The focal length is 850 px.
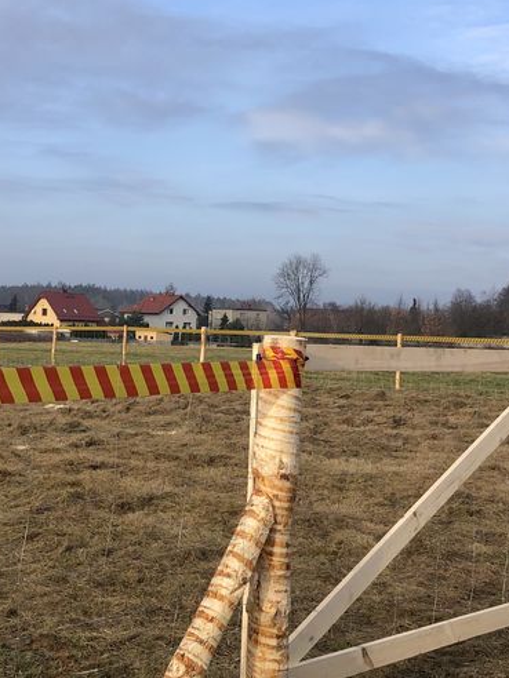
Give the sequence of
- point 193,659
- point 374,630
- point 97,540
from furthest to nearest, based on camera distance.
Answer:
point 97,540 > point 374,630 > point 193,659

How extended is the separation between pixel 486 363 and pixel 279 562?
192cm

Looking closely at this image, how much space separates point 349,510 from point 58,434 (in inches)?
204

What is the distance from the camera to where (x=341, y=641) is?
16.5ft

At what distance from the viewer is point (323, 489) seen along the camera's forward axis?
902 centimetres

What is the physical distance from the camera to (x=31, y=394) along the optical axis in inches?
132

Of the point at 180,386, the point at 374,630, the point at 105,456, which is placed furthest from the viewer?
the point at 105,456

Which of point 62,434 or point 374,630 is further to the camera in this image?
point 62,434

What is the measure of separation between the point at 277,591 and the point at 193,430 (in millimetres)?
9224

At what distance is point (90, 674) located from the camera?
4.45 m

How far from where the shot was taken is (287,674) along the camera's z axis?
3.54m

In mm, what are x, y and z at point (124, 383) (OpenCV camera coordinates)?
(-536, 186, 3560)

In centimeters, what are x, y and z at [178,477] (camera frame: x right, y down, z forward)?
(-81, 149, 929)

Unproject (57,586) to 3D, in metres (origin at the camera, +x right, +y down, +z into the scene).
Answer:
(-1.31, 1.64, 5.79)

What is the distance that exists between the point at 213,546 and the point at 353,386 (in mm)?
13469

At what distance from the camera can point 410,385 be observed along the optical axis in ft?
67.6

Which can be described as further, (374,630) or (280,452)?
(374,630)

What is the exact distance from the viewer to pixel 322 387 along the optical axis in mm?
18948

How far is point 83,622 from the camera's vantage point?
17.0 feet

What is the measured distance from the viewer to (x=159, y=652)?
473 centimetres

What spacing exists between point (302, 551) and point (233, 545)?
369 centimetres

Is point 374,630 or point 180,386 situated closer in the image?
point 180,386

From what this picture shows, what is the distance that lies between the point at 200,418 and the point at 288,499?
10588mm
